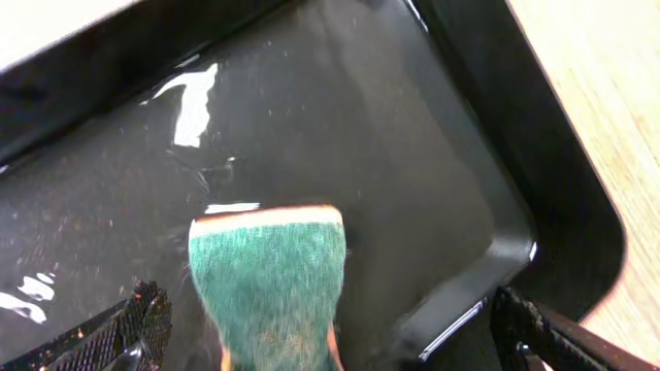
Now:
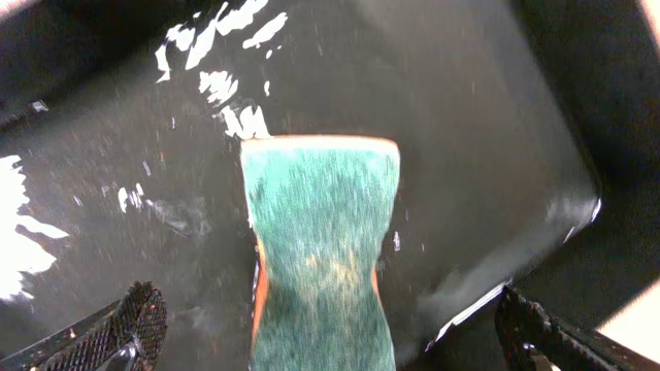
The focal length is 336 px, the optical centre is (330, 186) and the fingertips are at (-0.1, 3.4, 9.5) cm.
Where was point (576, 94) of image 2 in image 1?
[510, 148]
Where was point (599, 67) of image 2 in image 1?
[522, 124]
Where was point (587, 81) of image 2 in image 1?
[516, 137]
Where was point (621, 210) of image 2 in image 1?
[554, 253]
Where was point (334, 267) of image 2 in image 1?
[290, 338]
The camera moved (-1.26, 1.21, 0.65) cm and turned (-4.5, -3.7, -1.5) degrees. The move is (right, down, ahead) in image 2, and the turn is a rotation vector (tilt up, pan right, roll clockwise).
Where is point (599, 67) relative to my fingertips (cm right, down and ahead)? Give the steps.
Match in image 1: (522, 124)
Lens distortion: small
Corrected for the turn = (522, 124) rotated by (4.5, 3.7, 1.5) degrees = (558, 99)
Disparity in x = 558 - 599 = -41 px
Pixels from centre = 558 - 330 = 228 px
Depth = (focal length * move right - pixels from centre * move ahead) / disparity = (336 * (-1.26) - 228 * 0.65) / (-41) = (-423.36 - 148.2) / (-41) = -571.56 / (-41) = 13.9 cm
Right of the camera ~ 11.3 cm
Down from the camera ~ -5.0 cm
From the fingertips = (right, down, depth) - fingertips = (11.3, -5.0, 13.9) - (-0.1, 3.4, 9.5) = (11.4, -8.4, 4.4) cm
Between the fingers? no
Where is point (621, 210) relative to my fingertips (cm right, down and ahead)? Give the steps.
Match in image 1: (554, 253)
Lens distortion: small
Corrected for the turn = (554, 253) rotated by (4.5, 3.7, 1.5) degrees = (582, 235)
Disparity in x = 582 - 621 = -39 px
Pixels from centre = 582 - 330 = 252 px
Depth = (focal length * move right - pixels from centre * move ahead) / disparity = (336 * (-1.26) - 252 * 0.65) / (-39) = (-423.36 - 163.8) / (-39) = -587.16 / (-39) = 15.1 cm
Right of the camera ~ 13.3 cm
Down from the camera ~ 1.1 cm
From the fingertips = (right, down, depth) - fingertips = (13.3, 1.1, 15.1) - (-0.1, 3.4, 9.5) = (13.4, -2.3, 5.6) cm
Between the fingers? no
